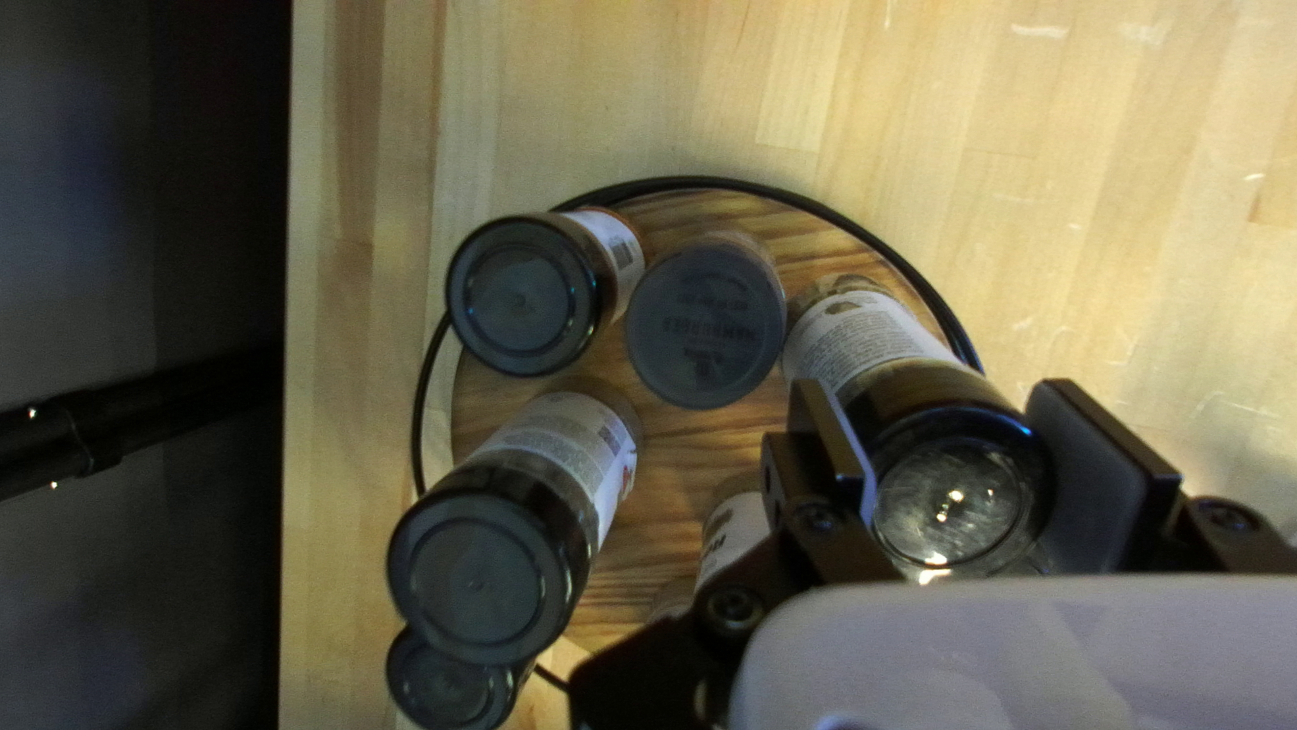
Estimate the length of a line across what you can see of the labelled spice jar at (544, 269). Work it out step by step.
Actual size ~ 4.3 cm
Edges: (539, 213), (554, 371)
Size in the image = sqrt((554 - 539)**2 + (371 - 213)**2) = 159 px
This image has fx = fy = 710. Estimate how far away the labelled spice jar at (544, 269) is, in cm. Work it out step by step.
Depth = focal length * actual size / size in the image = 710 * 4.3 / 159 = 19.2 cm
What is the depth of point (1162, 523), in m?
0.119
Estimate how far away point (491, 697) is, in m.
0.226
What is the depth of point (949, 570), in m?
0.150
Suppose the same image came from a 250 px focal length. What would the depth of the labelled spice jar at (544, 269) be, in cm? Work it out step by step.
Depth = focal length * actual size / size in the image = 250 * 4.3 / 159 = 6.8 cm
